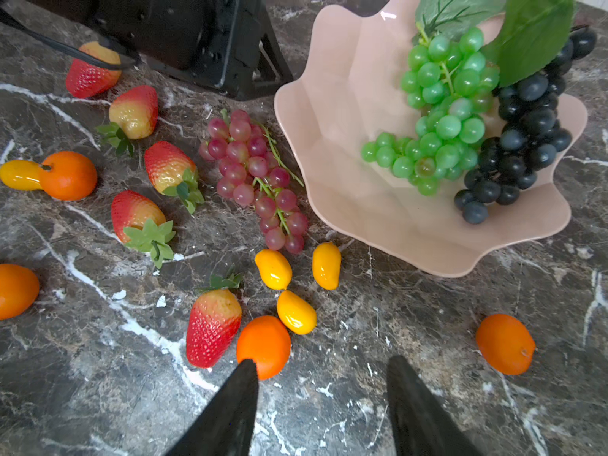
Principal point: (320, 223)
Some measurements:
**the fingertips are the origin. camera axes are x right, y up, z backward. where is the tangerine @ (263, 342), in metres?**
[-0.045, -0.035, -0.105]

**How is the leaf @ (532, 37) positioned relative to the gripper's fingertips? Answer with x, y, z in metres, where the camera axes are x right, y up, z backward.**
[0.152, 0.178, -0.090]

